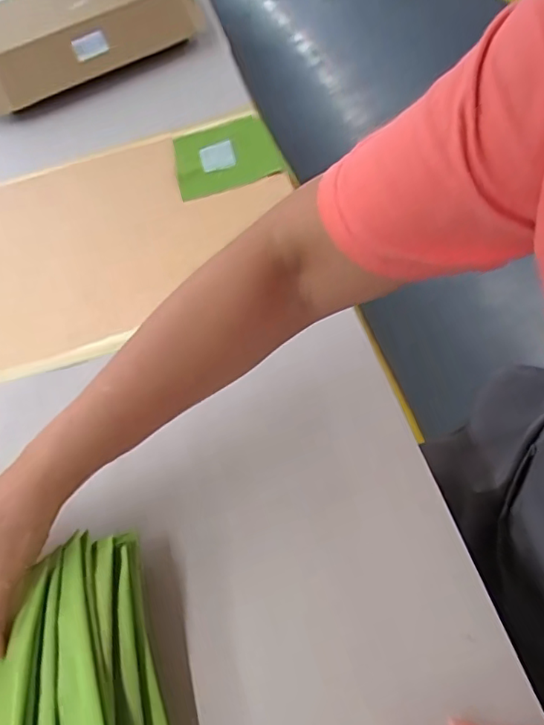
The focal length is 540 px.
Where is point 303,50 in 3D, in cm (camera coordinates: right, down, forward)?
(12.9, -131.6, 243.6)

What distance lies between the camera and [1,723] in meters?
0.317

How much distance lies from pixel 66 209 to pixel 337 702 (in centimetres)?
62.8

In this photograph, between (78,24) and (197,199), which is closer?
(197,199)

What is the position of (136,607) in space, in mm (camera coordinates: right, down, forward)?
(-88, 159, 338)

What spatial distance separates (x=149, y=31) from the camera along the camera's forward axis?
36.53 inches

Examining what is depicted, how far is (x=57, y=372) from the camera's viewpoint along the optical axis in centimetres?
51.6

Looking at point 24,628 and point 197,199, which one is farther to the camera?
point 197,199

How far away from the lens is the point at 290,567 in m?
0.389

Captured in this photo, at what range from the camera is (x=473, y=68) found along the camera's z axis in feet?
0.880

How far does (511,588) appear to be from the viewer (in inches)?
16.80

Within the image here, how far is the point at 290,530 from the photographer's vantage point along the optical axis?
40.5cm

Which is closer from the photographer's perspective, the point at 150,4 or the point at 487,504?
the point at 487,504

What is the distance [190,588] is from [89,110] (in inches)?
31.70

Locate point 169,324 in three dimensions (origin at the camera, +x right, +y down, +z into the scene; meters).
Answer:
(-0.069, -0.024, 0.360)

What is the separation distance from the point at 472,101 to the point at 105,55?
795 millimetres

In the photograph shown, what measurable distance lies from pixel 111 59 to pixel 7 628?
0.862 metres

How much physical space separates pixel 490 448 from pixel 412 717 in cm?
26.3

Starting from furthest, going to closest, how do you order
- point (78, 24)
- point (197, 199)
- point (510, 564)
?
1. point (78, 24)
2. point (197, 199)
3. point (510, 564)

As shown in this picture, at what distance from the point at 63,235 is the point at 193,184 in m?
0.176

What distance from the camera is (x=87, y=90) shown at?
872mm

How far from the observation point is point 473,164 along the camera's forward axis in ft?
0.890

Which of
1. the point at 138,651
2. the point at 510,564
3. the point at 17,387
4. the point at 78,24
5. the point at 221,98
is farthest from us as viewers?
the point at 221,98
